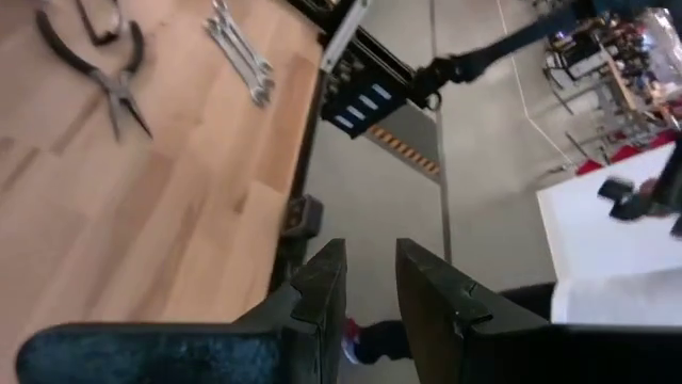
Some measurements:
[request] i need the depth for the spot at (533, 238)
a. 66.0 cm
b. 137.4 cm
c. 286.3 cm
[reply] c
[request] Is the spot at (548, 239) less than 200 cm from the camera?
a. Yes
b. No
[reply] b
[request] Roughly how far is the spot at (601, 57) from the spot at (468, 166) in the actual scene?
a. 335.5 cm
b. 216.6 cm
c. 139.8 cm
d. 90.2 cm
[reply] a
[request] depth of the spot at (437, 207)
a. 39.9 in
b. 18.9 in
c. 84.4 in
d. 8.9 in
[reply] c
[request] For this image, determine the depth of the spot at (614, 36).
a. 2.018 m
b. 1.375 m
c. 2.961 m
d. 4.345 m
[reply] d
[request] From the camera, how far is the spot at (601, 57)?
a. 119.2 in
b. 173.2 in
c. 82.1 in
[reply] b
